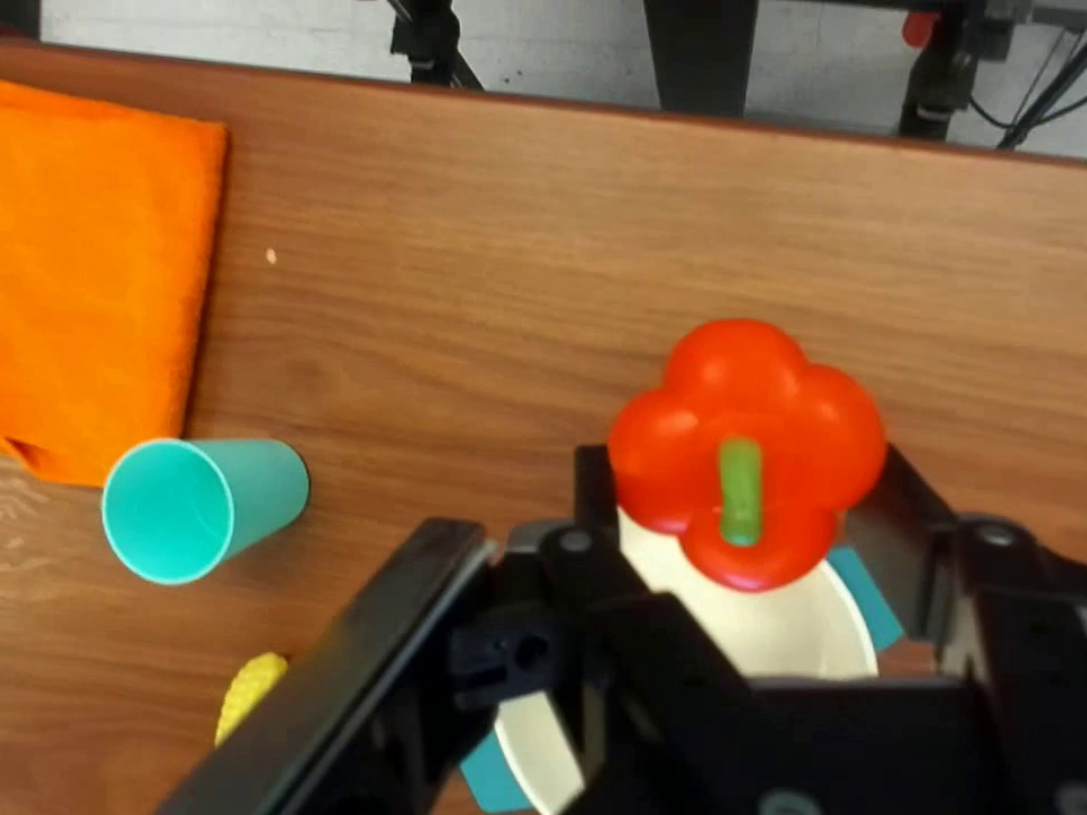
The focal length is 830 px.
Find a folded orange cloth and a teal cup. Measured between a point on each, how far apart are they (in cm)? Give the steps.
Folded orange cloth: pixel (62, 283), depth ≈ 35.1 cm
Teal cup: pixel (206, 512), depth ≈ 33.7 cm
Offset across the image ≈ 11.6 cm
Depth offset = 35.1 - 33.7 = 1.4 cm
Distance = √(offset across the image² + depth offset²) = √(11.6² + 1.4²) = 11.7 cm
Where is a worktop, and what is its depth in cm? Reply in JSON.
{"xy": [435, 228], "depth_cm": 34.4}
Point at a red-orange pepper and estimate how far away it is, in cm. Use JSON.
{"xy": [747, 418], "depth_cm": 15.0}
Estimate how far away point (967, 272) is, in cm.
31.7
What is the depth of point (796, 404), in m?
0.15
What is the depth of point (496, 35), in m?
1.06
